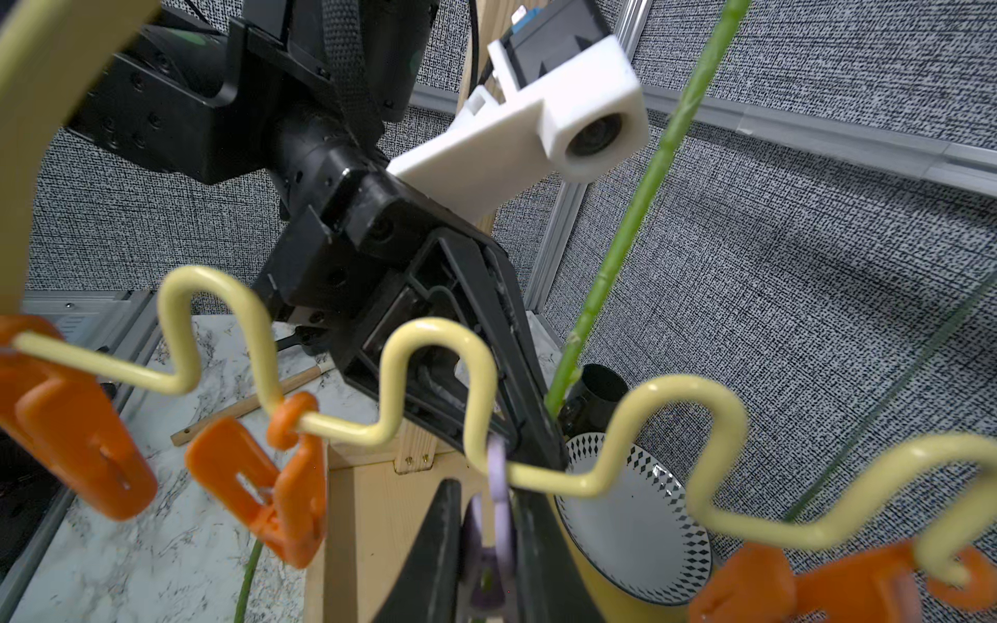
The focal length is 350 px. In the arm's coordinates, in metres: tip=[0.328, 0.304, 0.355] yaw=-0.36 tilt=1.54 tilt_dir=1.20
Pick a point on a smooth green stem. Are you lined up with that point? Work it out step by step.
Smooth green stem: at (247, 582)
Going straight down, the gripper lands at: (488, 501)
Gap right in the picture ≈ -0.154 m
Gap up in the picture ≈ 0.114 m (measured parallel to the ground, though from here the point appears below the landing spot)
Picture right, in the arm's axes = (cos(yaw), sin(yaw)) = (cos(-0.36), sin(-0.36)) = (0.936, -0.352)
Picture up, in the arm's axes = (-sin(yaw), cos(yaw)) = (0.352, 0.936)
Move = gap right × picture right + gap up × picture up = -0.154 × (0.936, -0.352) + 0.114 × (0.352, 0.936) = (-0.104, 0.161) m
Target = tip + move = (0.328, 0.304) + (-0.104, 0.161) = (0.224, 0.465) m
Distance to move = √((-0.104)² + 0.161²) = 0.192 m
Lined up (within 0.02 m)? 0.192 ≥ 0.02, so no
